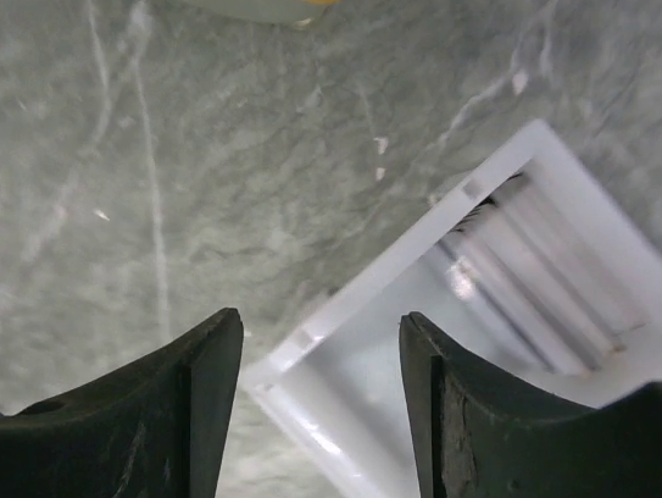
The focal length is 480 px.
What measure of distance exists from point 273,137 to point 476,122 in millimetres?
108

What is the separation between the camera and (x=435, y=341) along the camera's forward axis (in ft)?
0.360

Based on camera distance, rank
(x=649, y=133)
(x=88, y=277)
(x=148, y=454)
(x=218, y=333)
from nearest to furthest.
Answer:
(x=148, y=454), (x=218, y=333), (x=649, y=133), (x=88, y=277)

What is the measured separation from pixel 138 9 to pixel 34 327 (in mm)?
194

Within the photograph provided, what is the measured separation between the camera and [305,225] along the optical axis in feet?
0.876

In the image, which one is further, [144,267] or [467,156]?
[144,267]

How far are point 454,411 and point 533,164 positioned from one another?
125 millimetres

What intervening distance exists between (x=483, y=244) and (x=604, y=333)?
0.065 metres

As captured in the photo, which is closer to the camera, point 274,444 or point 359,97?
point 359,97

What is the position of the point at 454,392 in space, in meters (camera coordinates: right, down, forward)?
(0.021, 0.025, 0.082)

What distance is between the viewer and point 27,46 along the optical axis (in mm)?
271

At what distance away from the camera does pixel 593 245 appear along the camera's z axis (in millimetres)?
201

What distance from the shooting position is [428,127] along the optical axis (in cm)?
25.5

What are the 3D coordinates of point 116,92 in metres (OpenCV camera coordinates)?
(-0.119, -0.087, 0.269)

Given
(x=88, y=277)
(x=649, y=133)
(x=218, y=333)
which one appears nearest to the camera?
(x=218, y=333)

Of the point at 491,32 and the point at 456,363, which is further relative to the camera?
the point at 491,32

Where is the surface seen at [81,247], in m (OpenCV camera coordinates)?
(-0.146, -0.001, 0.281)

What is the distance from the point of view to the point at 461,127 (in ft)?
0.832

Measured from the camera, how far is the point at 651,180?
24.7 cm

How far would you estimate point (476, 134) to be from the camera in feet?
0.831

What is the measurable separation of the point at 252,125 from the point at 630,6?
0.203m

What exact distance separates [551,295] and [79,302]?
25.9 centimetres

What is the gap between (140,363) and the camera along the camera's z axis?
10.3cm
